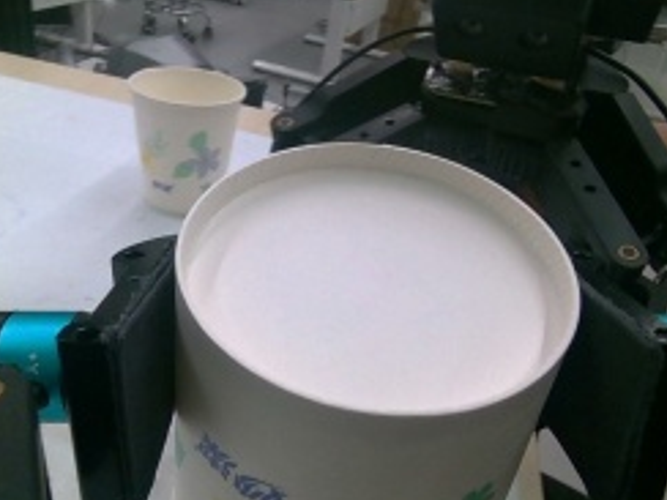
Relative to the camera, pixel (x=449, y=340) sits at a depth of 2.9 in.
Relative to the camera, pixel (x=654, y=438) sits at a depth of 3.0 in.
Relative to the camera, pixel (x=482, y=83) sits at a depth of 7.3 in.
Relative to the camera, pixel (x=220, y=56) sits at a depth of 112.6 in.
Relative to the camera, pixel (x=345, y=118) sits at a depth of 7.7 in.
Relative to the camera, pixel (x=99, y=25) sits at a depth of 114.2 in.
